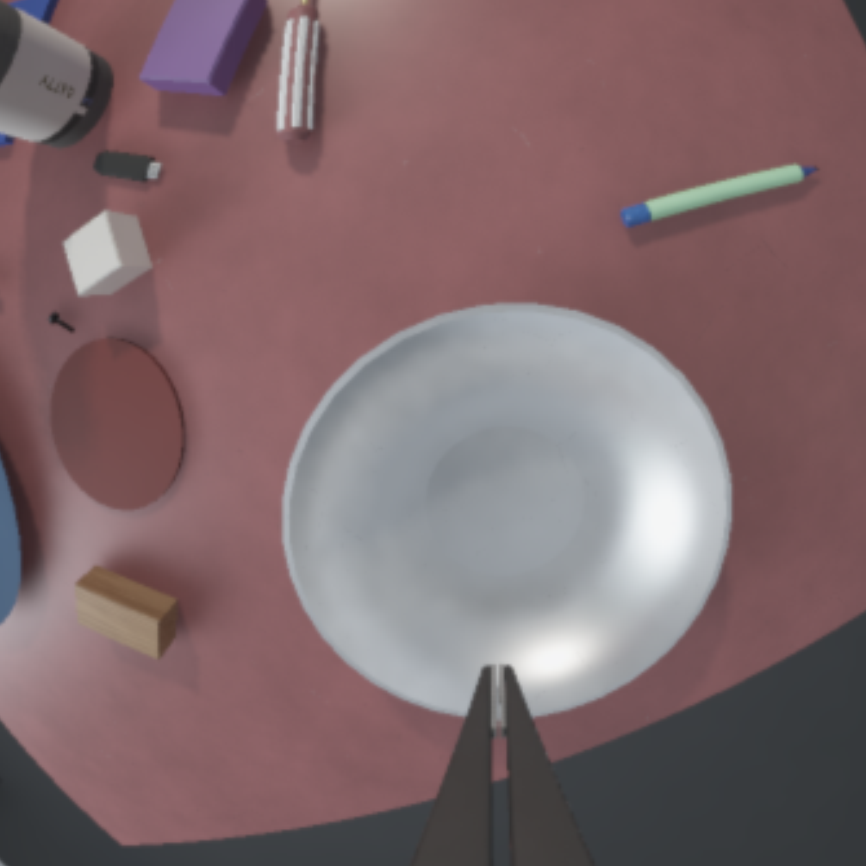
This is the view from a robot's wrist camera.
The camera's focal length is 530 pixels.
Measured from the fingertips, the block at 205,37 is 12 inches away.
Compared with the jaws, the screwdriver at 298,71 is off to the left.
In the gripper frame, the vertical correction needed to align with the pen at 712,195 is 5 inches up.
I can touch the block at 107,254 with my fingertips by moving 7 inches left, 5 inches up and 4 inches forward.
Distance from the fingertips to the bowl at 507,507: 5 inches.
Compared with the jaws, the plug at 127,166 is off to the left.
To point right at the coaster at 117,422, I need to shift 8 inches left and 1 inch up.
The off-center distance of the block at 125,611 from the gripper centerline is 8 inches left.
